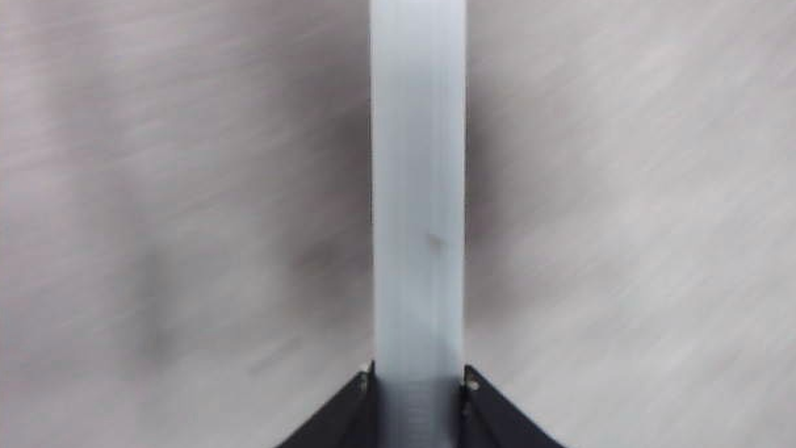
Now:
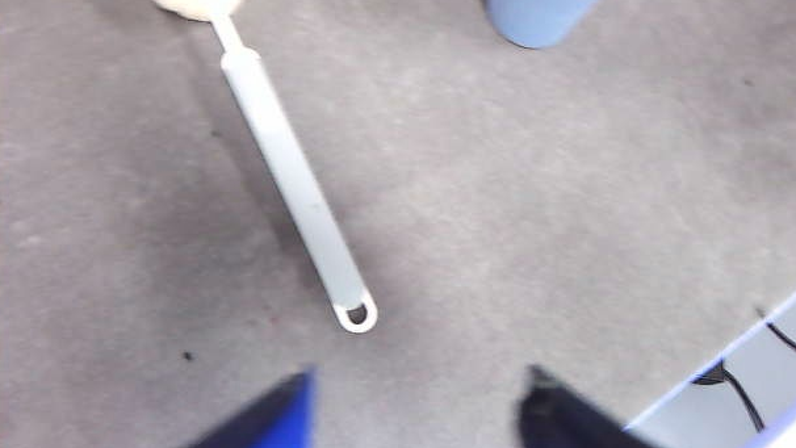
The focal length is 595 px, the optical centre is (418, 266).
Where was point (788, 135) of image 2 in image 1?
out of view
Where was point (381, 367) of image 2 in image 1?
hidden
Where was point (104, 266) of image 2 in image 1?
[218, 212]
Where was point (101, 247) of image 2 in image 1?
[221, 188]
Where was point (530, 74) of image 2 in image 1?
out of view
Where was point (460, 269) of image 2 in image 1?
[652, 342]
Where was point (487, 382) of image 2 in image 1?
out of view
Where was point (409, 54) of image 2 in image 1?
[668, 25]
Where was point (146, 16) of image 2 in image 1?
out of view
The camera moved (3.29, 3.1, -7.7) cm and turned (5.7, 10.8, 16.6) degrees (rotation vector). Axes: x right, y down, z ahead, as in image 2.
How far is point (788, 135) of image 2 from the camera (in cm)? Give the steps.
In image 1: out of view, so can't triangulate
Estimated depth ≈ 39.6 cm
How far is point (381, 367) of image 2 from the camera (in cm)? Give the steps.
In image 1: hidden, so can't triangulate
Estimated depth ≈ 30.3 cm
